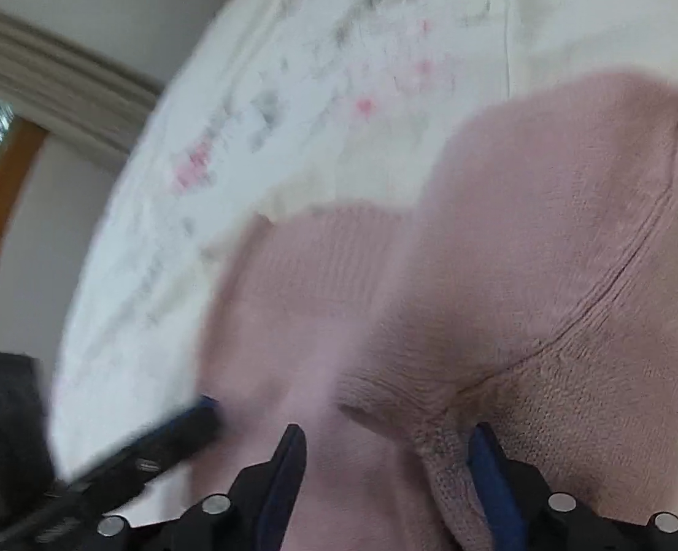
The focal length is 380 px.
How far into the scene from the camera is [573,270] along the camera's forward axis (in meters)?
0.126

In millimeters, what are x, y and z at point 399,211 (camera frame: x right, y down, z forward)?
(38, -42, 241)

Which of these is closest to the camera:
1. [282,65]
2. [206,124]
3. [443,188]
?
[443,188]

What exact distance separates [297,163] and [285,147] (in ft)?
0.130

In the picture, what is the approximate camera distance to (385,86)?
31.5cm

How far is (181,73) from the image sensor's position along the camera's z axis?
2.697 feet

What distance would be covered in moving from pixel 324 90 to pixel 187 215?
0.221 m

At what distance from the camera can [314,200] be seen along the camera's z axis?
31.4cm

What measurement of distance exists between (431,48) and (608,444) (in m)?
0.342

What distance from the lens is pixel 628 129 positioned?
129 mm

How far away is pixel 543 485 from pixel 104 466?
0.154 meters

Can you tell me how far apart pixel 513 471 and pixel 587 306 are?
0.246ft

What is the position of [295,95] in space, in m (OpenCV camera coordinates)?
(-0.056, -0.213, 0.407)

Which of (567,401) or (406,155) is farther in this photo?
(406,155)

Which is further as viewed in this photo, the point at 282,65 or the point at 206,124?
the point at 206,124

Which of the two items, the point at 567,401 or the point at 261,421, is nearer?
the point at 567,401

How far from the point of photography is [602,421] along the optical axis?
10.8 centimetres

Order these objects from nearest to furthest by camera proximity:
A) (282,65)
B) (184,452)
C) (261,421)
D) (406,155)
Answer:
(184,452) < (261,421) < (406,155) < (282,65)

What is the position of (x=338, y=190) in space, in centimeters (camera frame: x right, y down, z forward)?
(-0.1, -6.9, 30.0)

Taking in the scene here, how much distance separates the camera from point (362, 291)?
8.97 inches

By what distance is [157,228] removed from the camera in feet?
1.618

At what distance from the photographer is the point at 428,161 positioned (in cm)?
25.6

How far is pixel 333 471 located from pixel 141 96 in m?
1.375
